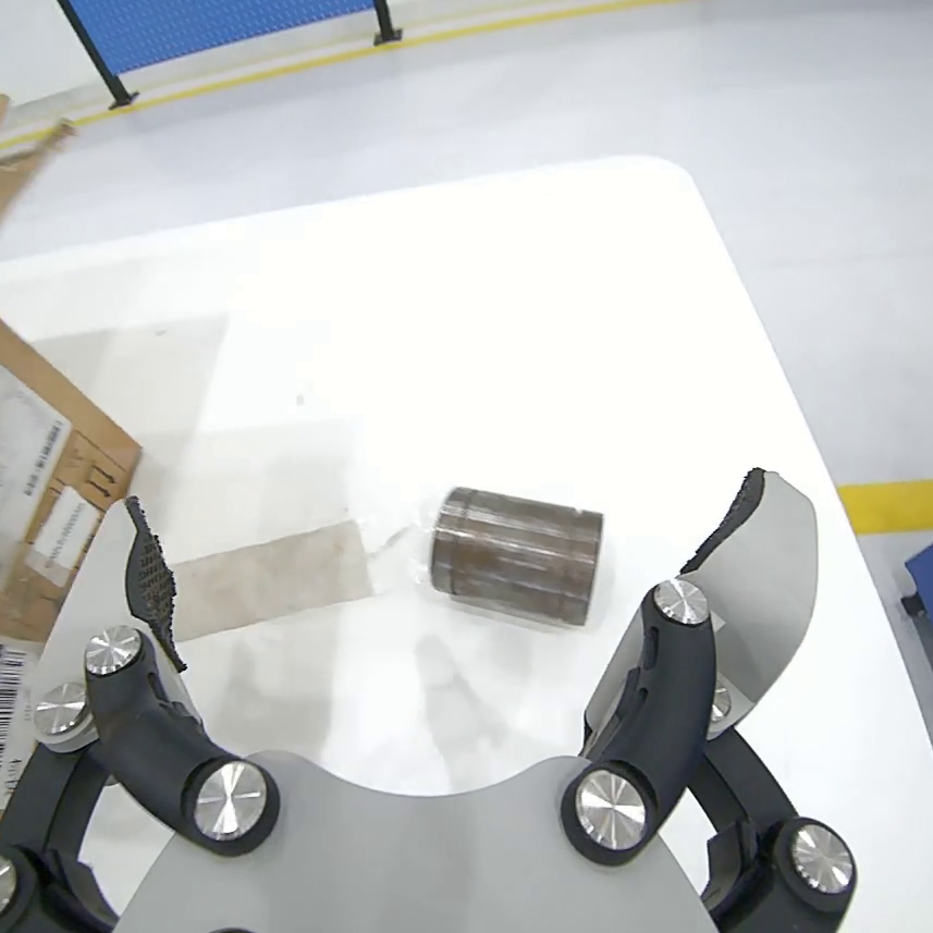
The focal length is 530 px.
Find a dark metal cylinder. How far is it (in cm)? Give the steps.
Pixel: (517, 557)
Opposite edges: (432, 542), (596, 572)
Apparent size = sqrt((596 - 432)**2 + (572 - 542)**2) = 167 px
Real size ~ 7.2 cm
Depth = focal length * real size / apparent size = 530 * 7.2 / 167 = 22.9 cm
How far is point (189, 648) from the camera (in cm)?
28.5
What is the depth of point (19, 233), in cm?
204.7
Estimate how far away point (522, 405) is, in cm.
32.4
